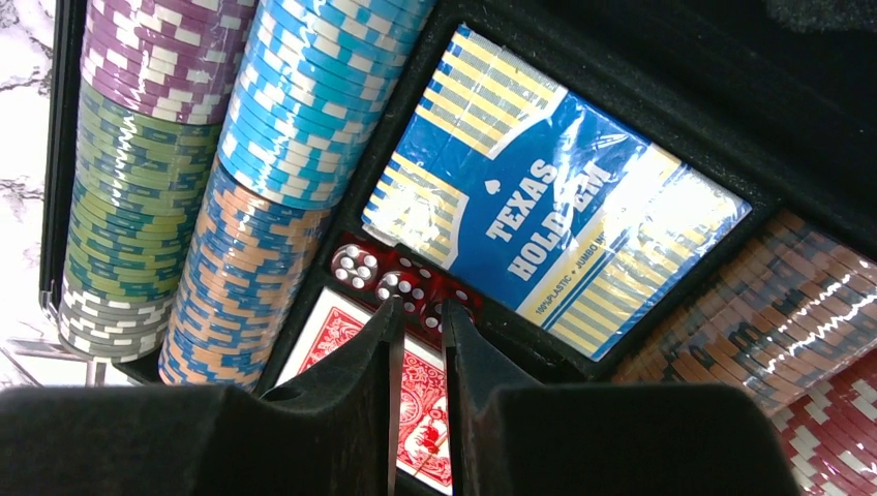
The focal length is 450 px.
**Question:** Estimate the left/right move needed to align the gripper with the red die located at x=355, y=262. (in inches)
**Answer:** left by 0.9 inches

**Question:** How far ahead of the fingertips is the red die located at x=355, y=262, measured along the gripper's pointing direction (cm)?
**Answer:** 1.2 centimetres

